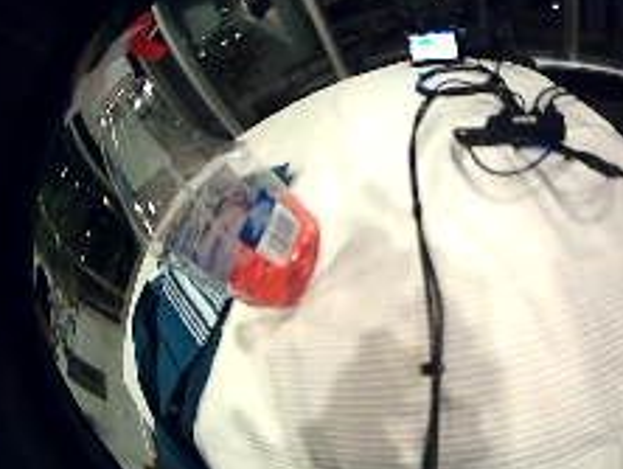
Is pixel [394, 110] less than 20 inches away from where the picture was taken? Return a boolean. True
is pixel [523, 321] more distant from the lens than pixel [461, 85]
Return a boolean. False
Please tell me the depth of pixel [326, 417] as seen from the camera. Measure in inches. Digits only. 5.4
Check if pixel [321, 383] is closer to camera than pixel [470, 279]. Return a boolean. False
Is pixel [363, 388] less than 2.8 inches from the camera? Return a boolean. False
